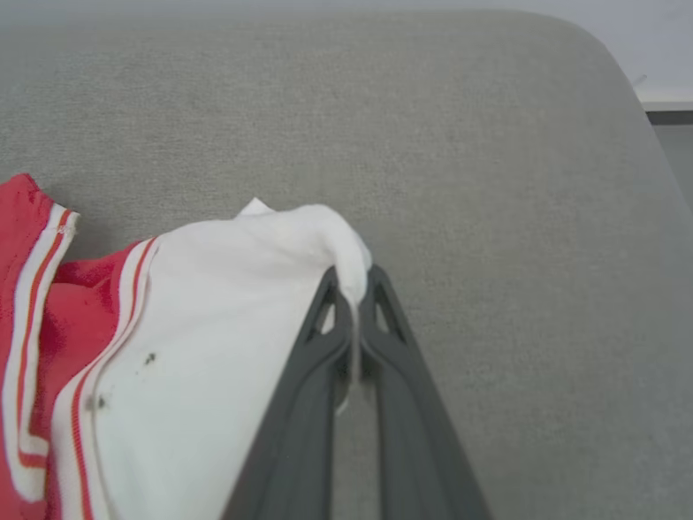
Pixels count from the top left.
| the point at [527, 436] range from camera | 235 millimeters |
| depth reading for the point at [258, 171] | 287 millimeters |
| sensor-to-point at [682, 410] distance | 245 millimeters |
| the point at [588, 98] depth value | 344 millimeters |
